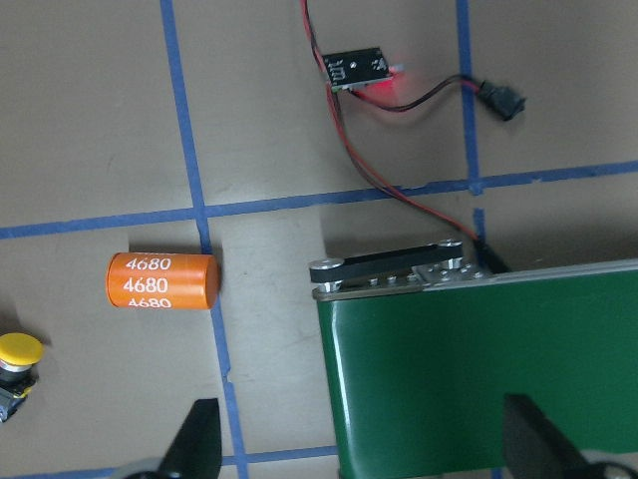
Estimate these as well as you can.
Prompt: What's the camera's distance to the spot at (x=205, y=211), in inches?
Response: 15.9 inches.

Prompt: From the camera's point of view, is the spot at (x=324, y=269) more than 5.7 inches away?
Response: Yes.

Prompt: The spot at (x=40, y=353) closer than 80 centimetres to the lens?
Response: Yes.

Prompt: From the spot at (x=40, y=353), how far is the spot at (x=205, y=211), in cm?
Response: 19.6 centimetres.

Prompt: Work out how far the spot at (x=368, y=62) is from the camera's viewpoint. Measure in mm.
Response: 370 millimetres.

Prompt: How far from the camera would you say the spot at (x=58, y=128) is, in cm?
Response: 39.3 centimetres.

